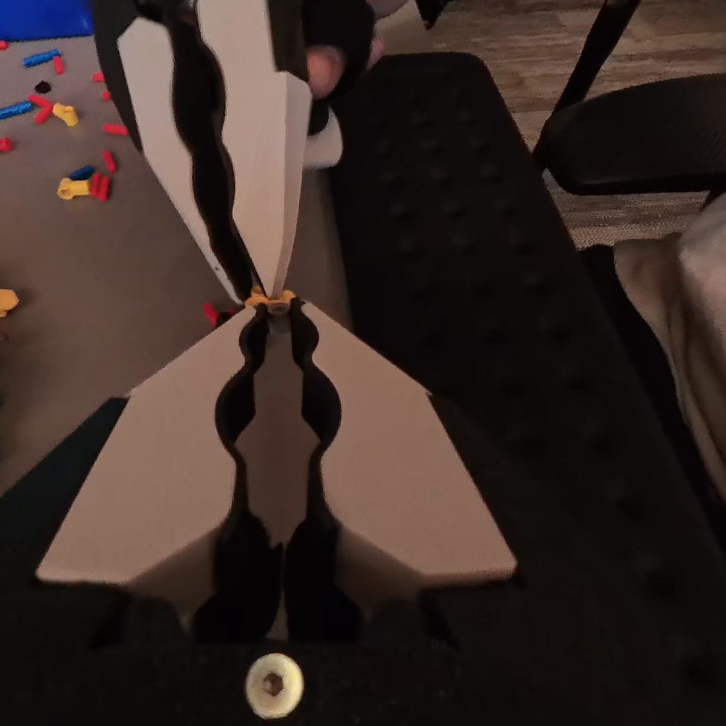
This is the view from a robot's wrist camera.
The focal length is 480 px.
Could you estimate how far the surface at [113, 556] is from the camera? around 0.062 metres
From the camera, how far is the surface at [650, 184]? around 0.319 metres
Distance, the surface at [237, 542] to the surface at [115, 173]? around 0.247 metres
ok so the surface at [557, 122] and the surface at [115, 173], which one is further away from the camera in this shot the surface at [557, 122]
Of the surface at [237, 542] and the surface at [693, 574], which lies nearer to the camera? the surface at [237, 542]
